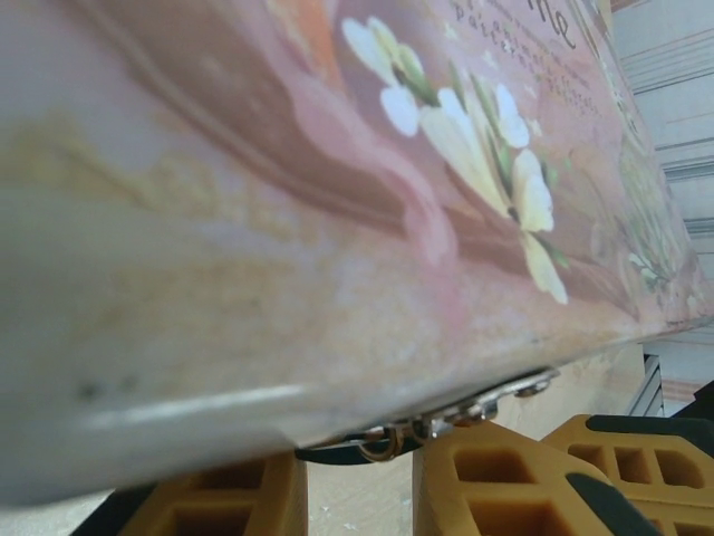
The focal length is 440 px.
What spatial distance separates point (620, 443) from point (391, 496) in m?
0.125

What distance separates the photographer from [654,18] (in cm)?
52.0

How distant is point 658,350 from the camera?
0.602 meters

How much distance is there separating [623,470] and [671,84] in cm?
57.2

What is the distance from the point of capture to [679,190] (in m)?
0.541

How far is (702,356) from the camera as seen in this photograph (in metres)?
0.569

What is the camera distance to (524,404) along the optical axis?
12.63 inches

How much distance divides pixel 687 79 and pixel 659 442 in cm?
56.2

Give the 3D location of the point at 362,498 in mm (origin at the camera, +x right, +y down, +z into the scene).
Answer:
(5, 110, 205)

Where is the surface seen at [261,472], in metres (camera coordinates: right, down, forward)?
(-0.014, 0.032, 0.067)

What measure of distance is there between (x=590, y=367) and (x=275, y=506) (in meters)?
0.440

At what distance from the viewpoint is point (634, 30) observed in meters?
0.535

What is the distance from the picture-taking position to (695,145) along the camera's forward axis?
0.520 meters

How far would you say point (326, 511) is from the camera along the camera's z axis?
189 mm

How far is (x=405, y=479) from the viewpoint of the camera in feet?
0.744

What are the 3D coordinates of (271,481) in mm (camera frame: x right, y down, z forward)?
(-12, 32, 63)
